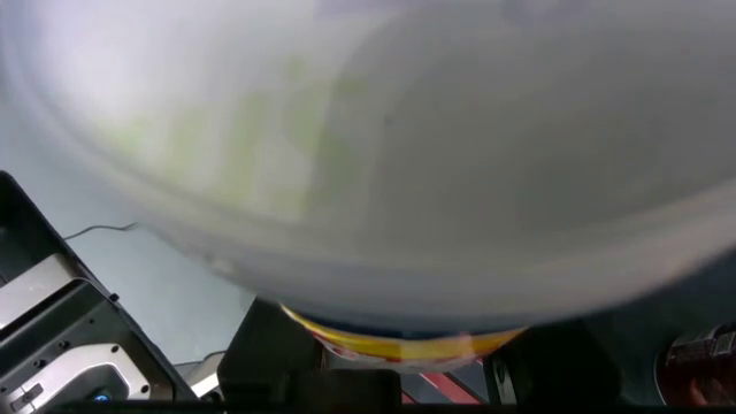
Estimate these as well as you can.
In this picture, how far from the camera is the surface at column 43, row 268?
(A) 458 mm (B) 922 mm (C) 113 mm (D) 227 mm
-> A
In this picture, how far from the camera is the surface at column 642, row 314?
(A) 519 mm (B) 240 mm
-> B
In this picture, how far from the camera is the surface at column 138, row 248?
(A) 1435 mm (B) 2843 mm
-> A
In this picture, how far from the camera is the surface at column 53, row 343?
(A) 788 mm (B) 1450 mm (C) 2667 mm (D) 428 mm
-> D
